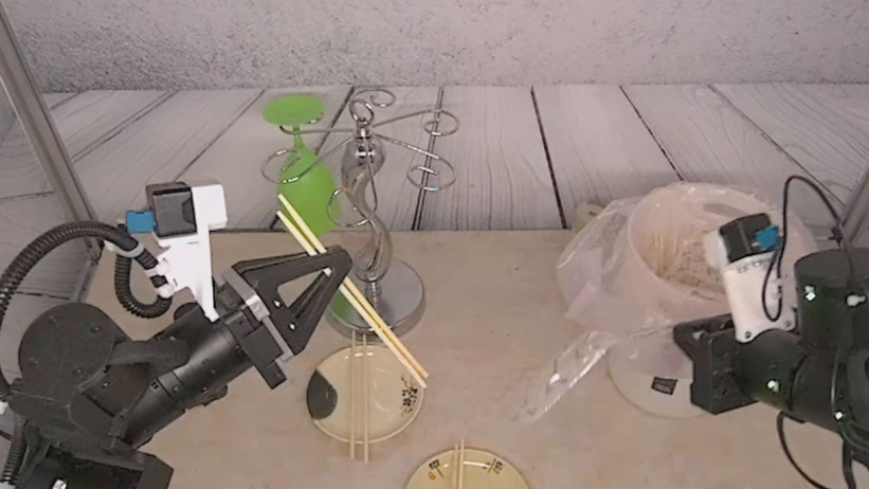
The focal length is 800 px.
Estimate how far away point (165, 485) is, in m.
0.53
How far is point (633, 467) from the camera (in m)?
0.99
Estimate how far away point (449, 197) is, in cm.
122.0
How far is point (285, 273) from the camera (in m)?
0.56
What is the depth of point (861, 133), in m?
1.14
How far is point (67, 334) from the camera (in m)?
0.47
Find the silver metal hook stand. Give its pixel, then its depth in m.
(369, 119), 0.910 m
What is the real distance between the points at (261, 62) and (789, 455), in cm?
79.5
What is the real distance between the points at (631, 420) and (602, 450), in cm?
6.1
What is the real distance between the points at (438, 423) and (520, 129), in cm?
43.1
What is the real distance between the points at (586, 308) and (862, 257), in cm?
40.0
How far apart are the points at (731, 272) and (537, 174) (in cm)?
60.8
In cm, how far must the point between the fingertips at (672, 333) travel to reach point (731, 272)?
11.1
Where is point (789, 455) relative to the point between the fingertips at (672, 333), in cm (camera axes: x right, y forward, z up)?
5.4, -10.9, -8.6
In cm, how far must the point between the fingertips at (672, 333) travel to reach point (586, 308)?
19.6
